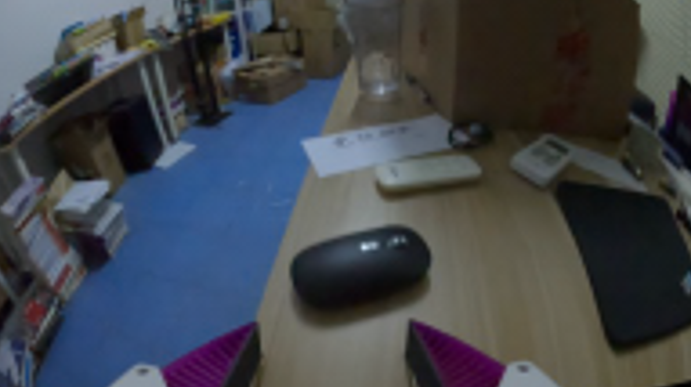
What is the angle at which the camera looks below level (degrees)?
37
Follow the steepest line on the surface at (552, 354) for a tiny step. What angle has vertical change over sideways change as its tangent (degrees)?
0
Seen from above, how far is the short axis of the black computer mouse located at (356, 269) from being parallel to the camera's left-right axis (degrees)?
75
